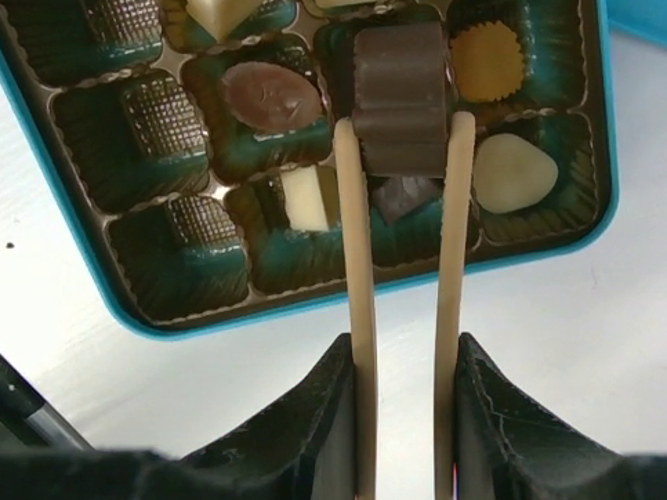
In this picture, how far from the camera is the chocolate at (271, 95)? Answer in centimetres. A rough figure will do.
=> The chocolate at (271, 95) sits about 20 cm away.
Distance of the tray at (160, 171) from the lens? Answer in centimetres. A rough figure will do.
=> That's 21 cm.
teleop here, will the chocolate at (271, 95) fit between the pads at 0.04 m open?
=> yes
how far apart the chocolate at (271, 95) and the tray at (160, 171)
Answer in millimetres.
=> 50 mm or so.
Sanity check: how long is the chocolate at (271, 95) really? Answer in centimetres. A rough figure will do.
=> 3 cm end to end.
